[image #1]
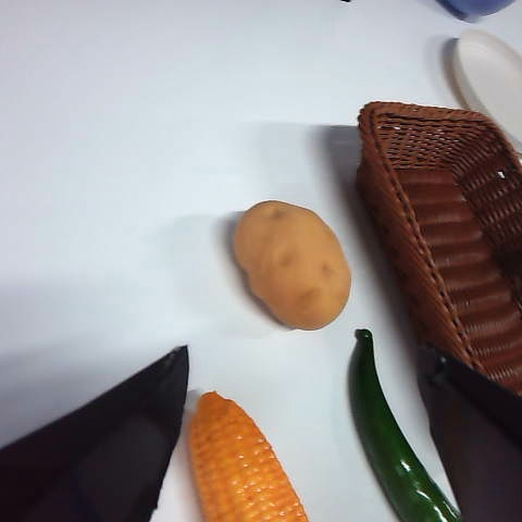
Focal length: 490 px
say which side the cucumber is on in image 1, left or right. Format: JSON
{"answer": "right"}
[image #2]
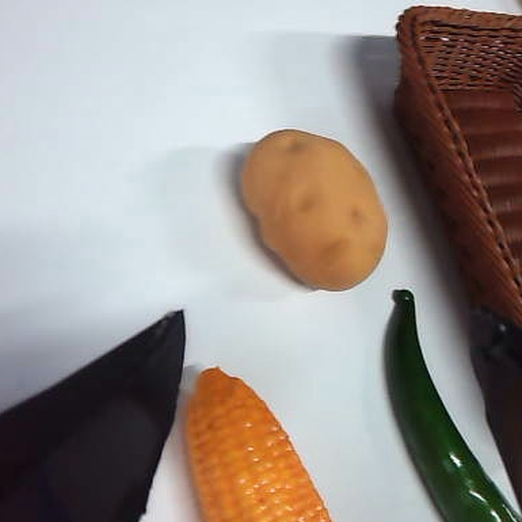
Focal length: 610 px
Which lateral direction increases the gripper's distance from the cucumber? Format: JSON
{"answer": "left"}
